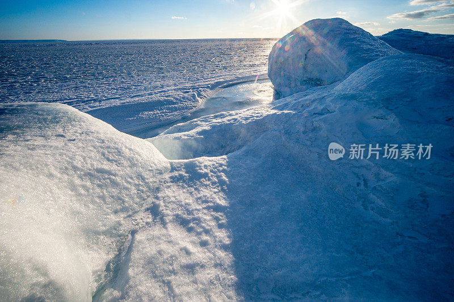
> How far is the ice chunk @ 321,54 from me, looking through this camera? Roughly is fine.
The ice chunk @ 321,54 sits about 384 centimeters away.
